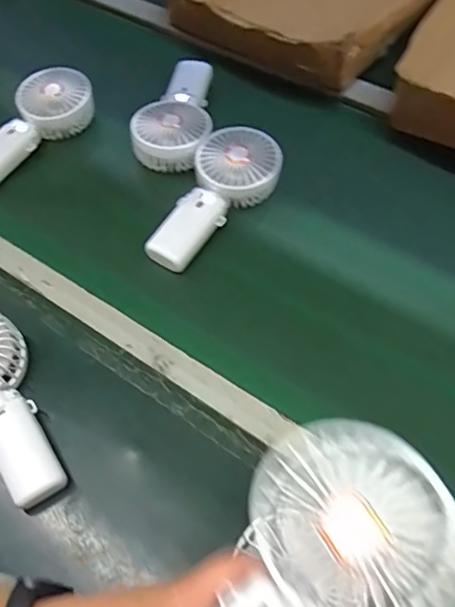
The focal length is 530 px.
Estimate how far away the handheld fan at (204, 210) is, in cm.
55.5
